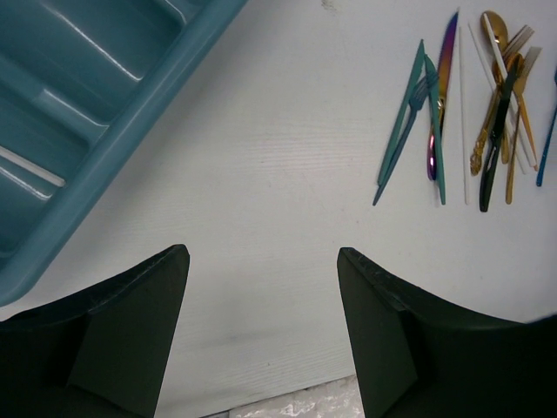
fingertip-to-iridescent purple knife @ (446, 58) distance: 41.4 centimetres.
the black knife @ (490, 165) left/right of gripper: Right.
end effector advance needed to reach the black knife @ (490, 165): 26.9 centimetres.
